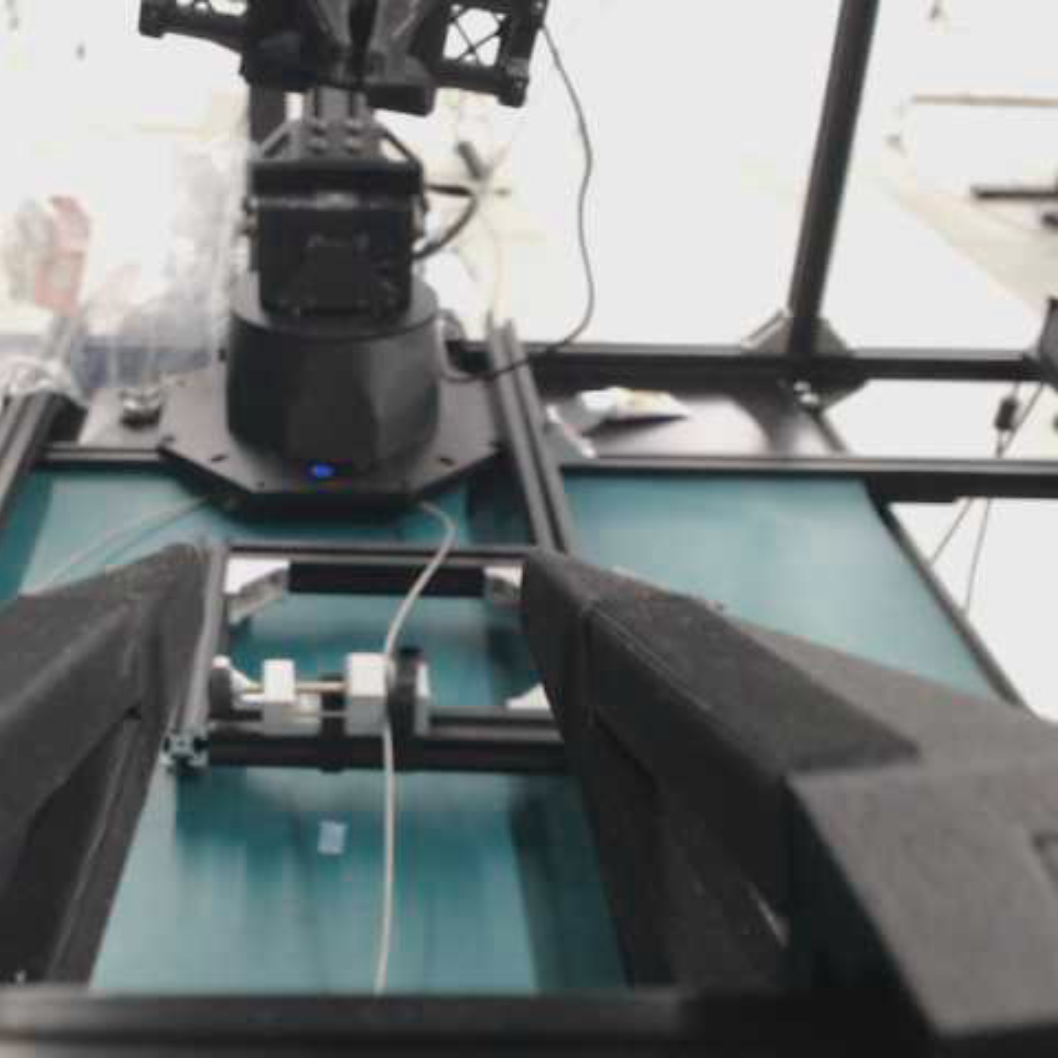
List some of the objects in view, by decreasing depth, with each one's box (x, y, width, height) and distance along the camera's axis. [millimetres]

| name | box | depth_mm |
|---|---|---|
| small white packet | [551, 388, 139, 48] | 892 |
| black metal frame | [172, 542, 392, 232] | 551 |
| white cable connector | [344, 652, 44, 84] | 548 |
| white cable connector | [245, 659, 77, 77] | 543 |

